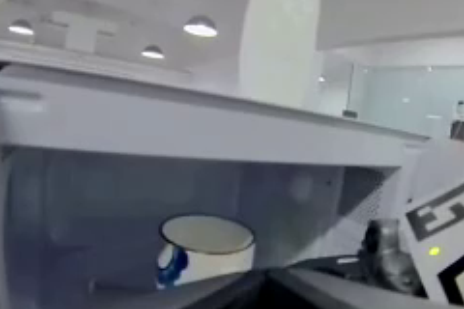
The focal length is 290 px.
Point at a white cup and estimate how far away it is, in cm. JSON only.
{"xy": [188, 253], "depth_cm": 19.6}
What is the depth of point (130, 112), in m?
0.117
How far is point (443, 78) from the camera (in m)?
4.104
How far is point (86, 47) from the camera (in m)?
5.888
